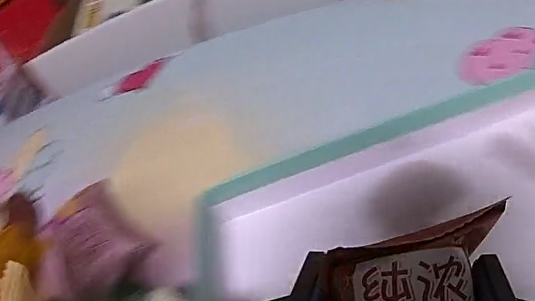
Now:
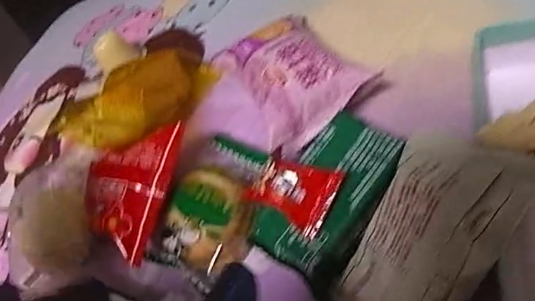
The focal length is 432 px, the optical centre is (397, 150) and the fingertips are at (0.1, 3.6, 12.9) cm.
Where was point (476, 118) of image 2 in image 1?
[202, 276]
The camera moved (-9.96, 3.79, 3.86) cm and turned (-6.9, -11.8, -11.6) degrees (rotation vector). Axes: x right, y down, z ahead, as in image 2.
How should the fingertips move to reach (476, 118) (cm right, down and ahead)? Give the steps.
Match in image 1: (202, 276)
Lens distortion: too large to triangulate
Estimated depth ~ 19.6 cm
Right of the camera = (x - centre x) * depth / focal length = (476 - 397) * 19.6 / 432 = 3.6 cm
Down from the camera = (y - centre y) * depth / focal length = (118 - 150) * 19.6 / 432 = -1.5 cm
Offset = (right, down, depth) - fingertips = (3.6, -1.5, 19.6) - (0.1, 3.6, 12.9) = (3.5, -5.1, 6.7) cm
Between the fingers? no
